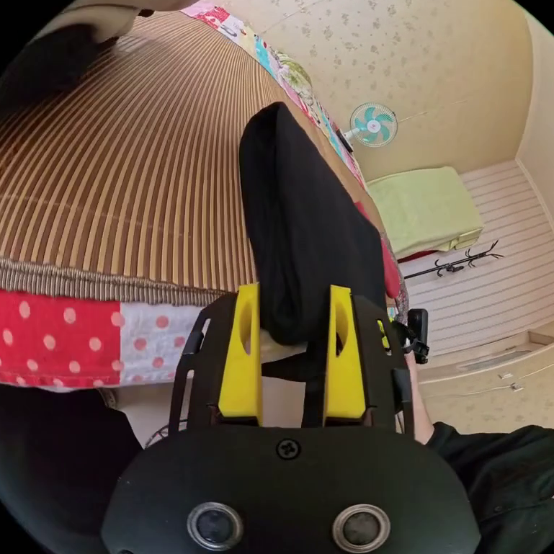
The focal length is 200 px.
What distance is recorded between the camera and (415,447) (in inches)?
1.45

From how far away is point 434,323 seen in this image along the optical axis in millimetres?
1868

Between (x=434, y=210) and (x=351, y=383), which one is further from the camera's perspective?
(x=434, y=210)

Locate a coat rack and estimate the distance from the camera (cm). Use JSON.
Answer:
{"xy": [461, 263], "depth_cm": 168.7}

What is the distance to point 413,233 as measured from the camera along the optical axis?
5.924 feet

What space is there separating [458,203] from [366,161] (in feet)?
3.63

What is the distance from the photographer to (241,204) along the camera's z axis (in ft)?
0.67

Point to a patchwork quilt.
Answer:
[42,334]

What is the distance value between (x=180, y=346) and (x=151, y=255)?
0.205 ft

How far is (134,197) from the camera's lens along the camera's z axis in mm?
117

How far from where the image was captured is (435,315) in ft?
6.15

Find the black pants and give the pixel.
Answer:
(302, 226)

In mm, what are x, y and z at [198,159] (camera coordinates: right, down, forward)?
(-78, -114, 174)

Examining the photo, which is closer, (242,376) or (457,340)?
(242,376)

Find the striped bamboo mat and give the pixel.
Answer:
(114, 176)

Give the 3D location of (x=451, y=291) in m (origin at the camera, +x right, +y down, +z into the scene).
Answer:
(1.979, 0.134, 1.780)

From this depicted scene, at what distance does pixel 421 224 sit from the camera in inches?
69.48

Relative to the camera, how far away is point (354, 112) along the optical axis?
116.3 centimetres

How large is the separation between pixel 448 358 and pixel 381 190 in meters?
2.08

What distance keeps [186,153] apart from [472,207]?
8.440 feet

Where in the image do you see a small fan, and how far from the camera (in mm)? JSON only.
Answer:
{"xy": [374, 124], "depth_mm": 1153}
